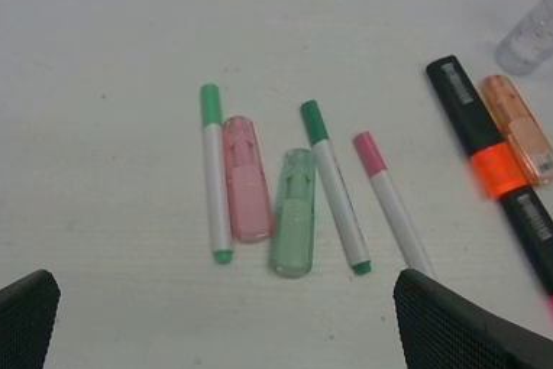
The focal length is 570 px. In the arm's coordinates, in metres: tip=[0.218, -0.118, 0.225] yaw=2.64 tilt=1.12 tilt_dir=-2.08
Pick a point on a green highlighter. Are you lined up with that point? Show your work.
Green highlighter: at (291, 243)
Going straight down, the gripper lands at: (222, 351)
Gap right in the image ≈ 0.042 m
Gap up in the image ≈ 0.066 m
Image right, in the arm's axes = (cos(yaw), sin(yaw)) = (cos(2.64), sin(2.64)) = (-0.877, 0.481)
Image up, in the arm's axes = (-sin(yaw), cos(yaw)) = (-0.481, -0.877)
Move = gap right · image right + gap up · image up = 0.042 · (-0.877, 0.481) + 0.066 · (-0.481, -0.877) = (-0.069, -0.038) m
New position = tip + move = (0.218, -0.118) + (-0.069, -0.038) = (0.149, -0.156) m
Length of the move = √((-0.069)² + (-0.038)²) = 0.079 m
Lined up (within 0.02 m)? 0.079 ≥ 0.02, so no
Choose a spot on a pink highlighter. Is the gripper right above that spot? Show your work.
Pink highlighter: at (249, 203)
Going straight down, the gripper lands at: (222, 351)
Gap right in the image ≈ 0.015 m
Gap up in the image ≈ 0.093 m
Image right, in the arm's axes = (cos(yaw), sin(yaw)) = (cos(2.64), sin(2.64)) = (-0.877, 0.481)
Image up, in the arm's axes = (-sin(yaw), cos(yaw)) = (-0.481, -0.877)
Move = gap right · image right + gap up · image up = 0.015 · (-0.877, 0.481) + 0.093 · (-0.481, -0.877) = (-0.058, -0.074) m
New position = tip + move = (0.218, -0.118) + (-0.058, -0.074) = (0.160, -0.192) m
Length of the move = √((-0.058)² + (-0.074)²) = 0.094 m
Lined up (within 0.02 m)? 0.094 ≥ 0.02, so no
